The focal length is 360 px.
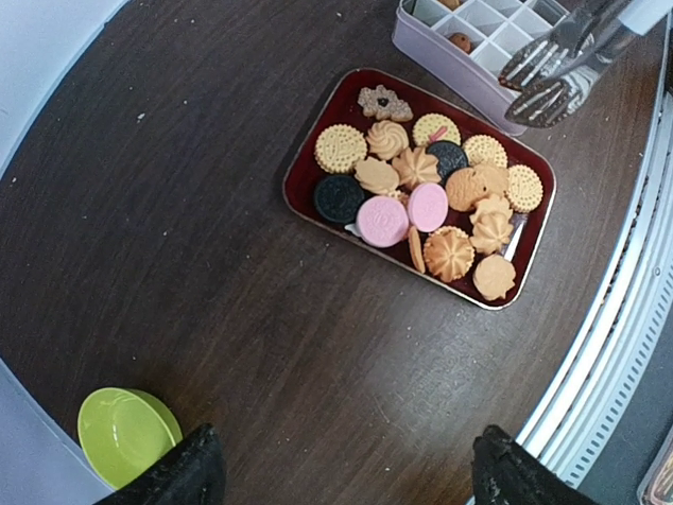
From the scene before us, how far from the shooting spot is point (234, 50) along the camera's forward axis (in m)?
0.348

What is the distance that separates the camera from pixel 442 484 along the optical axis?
11.72 inches

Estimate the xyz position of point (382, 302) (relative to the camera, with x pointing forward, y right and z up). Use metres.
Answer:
(0.318, 0.042, -0.045)

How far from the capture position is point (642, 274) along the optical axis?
12.56 inches

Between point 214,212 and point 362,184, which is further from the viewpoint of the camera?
point 214,212

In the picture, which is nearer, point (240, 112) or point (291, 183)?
point (291, 183)

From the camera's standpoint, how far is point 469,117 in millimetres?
318

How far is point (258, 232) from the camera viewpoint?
0.325 m

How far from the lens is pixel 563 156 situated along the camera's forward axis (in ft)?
1.099

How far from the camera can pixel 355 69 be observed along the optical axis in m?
0.321

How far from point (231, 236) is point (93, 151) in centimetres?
20.9

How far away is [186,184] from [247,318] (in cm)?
14.7

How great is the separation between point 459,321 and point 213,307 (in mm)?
230

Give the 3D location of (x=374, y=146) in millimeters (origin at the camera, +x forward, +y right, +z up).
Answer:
(322, 35, 98)

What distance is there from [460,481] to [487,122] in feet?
1.230

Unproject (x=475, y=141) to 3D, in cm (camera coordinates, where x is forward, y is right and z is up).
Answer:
(32.1, 13.5, 10.9)

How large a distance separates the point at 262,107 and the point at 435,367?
0.306m

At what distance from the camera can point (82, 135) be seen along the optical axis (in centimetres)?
33.9

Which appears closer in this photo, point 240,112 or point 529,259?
point 529,259

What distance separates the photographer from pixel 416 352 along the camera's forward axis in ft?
1.027

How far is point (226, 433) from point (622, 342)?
0.443 meters
